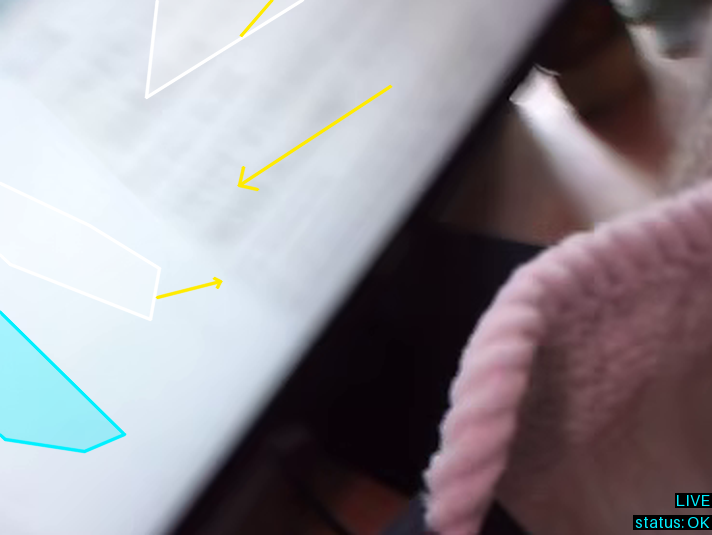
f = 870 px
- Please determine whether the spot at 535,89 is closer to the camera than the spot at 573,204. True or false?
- False.
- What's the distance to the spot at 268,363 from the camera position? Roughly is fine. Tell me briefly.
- About 41 cm from the camera.
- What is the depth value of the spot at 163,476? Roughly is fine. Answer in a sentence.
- It's about 39 cm away.
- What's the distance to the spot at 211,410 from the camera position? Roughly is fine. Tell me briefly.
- 40 cm or so.
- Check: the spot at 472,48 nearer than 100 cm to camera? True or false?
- True.
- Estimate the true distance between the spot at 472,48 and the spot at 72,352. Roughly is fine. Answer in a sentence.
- They're about 25 cm apart.
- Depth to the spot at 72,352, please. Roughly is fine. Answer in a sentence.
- The camera is 36 cm from the spot at 72,352.
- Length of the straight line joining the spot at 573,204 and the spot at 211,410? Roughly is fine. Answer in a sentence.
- I get 30 cm.
